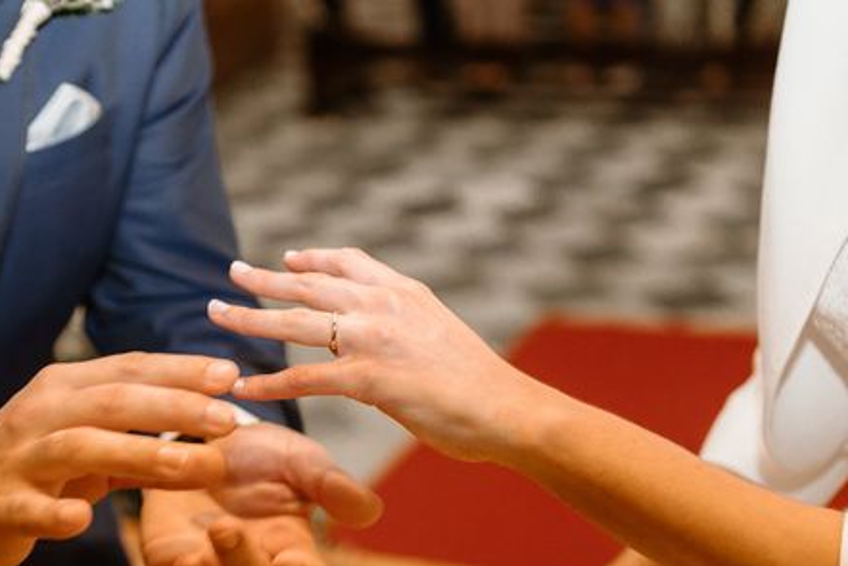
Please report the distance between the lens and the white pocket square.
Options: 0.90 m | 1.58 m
1.58 m
